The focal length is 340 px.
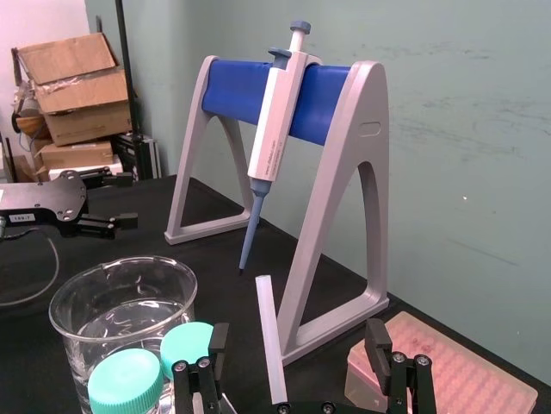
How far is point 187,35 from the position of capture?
122.7 centimetres

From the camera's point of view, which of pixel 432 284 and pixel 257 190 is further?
pixel 432 284

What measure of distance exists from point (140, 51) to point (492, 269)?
1679 mm

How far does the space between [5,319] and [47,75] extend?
1525 millimetres

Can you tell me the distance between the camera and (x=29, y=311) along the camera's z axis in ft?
1.248

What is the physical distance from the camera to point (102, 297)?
0.858 ft

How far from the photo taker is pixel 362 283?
0.456 meters

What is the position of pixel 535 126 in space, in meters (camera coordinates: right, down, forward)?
(0.383, -0.129, 0.503)

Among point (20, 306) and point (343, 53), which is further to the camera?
point (343, 53)

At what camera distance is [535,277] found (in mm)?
547

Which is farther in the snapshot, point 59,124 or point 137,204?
point 59,124

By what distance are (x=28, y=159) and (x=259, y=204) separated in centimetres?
249.2

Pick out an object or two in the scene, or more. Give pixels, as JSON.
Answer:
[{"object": "stirring rod", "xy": [269, 341]}]

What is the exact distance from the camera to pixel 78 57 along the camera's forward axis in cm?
154.2

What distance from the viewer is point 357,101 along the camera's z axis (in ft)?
0.861

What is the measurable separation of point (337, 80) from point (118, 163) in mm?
1667

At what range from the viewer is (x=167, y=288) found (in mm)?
274

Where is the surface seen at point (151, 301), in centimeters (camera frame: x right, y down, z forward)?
(-10.4, 7.3, 27.6)
